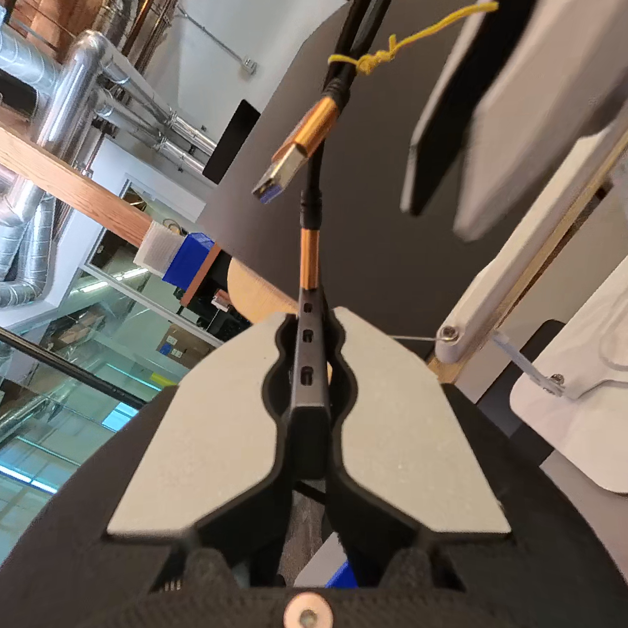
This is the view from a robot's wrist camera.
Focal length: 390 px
* **shallower of pixel (154, 183) and pixel (60, 129):** pixel (60, 129)
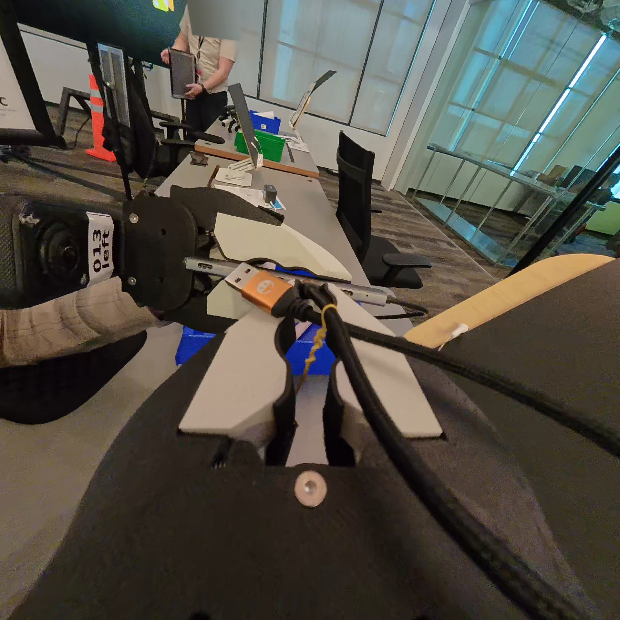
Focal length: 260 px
* **shallower of pixel (425, 202) and pixel (532, 237):** pixel (532, 237)
